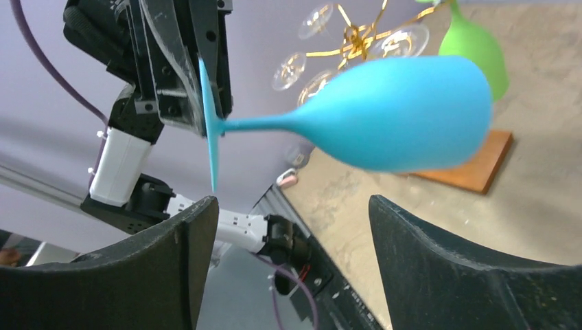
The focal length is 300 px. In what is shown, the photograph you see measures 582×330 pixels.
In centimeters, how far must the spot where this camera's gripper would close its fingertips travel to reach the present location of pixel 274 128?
5.3

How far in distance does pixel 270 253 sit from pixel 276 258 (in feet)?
0.072

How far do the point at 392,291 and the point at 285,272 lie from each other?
60.7 centimetres

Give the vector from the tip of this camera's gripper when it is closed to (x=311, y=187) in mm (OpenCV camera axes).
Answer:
(43, 32, 669)

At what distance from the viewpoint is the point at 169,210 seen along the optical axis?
1.761 feet

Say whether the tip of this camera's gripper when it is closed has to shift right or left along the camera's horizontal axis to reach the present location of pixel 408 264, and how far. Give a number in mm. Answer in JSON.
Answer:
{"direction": "right", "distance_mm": 39}

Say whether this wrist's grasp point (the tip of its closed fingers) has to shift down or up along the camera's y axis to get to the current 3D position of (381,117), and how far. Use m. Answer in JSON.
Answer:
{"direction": "up", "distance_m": 0.045}

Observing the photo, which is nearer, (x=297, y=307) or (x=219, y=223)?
(x=219, y=223)

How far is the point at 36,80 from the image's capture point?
0.594 m

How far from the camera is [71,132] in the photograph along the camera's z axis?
0.657 meters

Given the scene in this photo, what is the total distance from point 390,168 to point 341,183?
22.31 inches

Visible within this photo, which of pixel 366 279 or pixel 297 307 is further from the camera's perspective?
pixel 297 307

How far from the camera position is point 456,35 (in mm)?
372

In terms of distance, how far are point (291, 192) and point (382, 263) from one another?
742 mm

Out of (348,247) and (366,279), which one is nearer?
(366,279)

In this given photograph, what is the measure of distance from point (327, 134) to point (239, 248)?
2.586 feet

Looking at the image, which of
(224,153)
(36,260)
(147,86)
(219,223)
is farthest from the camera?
(36,260)

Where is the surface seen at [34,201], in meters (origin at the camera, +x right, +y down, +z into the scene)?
(-0.636, 0.077, 0.715)

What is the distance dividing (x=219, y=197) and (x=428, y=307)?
84.9 centimetres

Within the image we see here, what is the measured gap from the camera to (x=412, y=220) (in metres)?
0.107

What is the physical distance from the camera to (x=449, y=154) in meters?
0.189

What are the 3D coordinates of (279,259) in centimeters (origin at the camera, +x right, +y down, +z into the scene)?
(-3.5, 18.5, 61.9)

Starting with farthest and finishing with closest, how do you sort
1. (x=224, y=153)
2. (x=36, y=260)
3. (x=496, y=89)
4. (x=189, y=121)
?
(x=36, y=260)
(x=224, y=153)
(x=496, y=89)
(x=189, y=121)

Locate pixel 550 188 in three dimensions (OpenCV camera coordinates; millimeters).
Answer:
(386, 27, 448)

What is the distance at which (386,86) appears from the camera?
17.2 cm

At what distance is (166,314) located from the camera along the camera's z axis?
0.090 meters

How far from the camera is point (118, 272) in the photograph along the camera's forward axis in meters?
0.066
